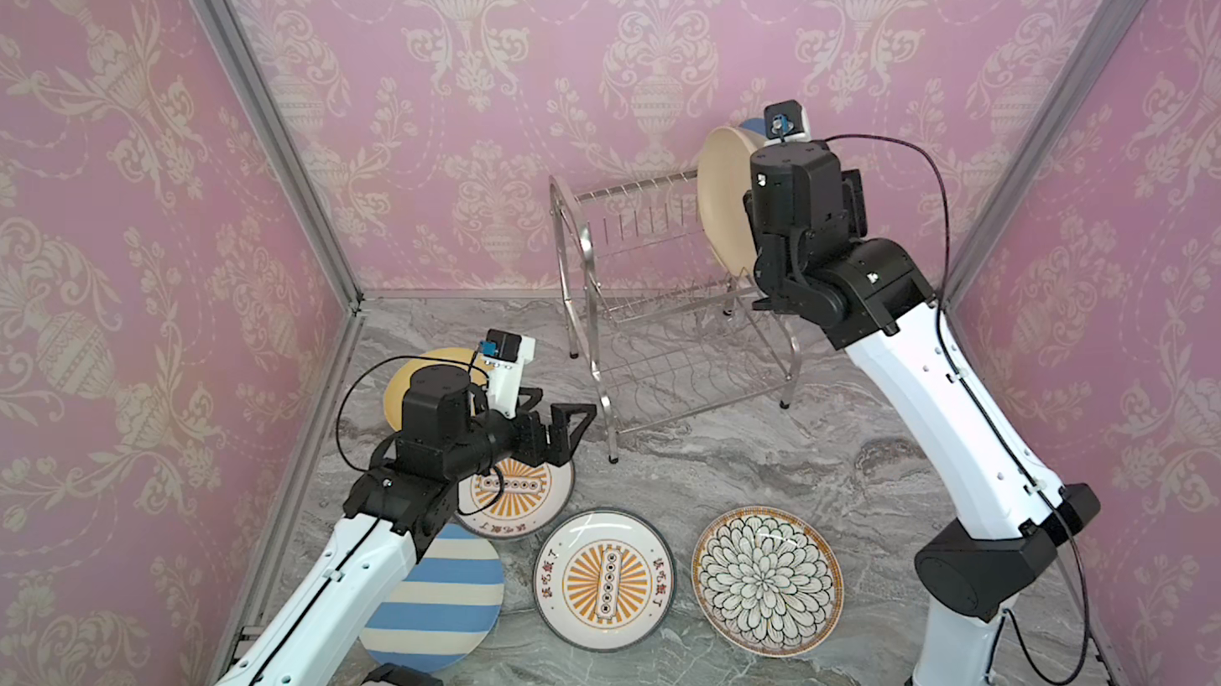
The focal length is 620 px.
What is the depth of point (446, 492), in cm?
57.7
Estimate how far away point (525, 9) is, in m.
0.858
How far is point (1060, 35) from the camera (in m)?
0.880
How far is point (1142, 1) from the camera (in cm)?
80.8
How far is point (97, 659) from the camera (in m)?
0.674
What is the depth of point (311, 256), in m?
1.147
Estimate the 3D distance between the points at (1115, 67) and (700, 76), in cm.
57.7
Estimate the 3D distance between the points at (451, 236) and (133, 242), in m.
0.522
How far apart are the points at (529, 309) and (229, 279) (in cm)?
50.5
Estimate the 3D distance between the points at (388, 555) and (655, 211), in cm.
78.6
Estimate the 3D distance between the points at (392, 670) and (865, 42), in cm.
101.7
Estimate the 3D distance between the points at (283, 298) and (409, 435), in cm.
60.9
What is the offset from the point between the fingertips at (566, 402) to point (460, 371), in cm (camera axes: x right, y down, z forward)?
-9.2, -4.2, -15.6
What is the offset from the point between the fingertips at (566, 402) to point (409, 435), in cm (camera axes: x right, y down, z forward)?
-13.2, 1.7, -18.6
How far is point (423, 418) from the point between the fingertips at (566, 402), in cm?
23.0
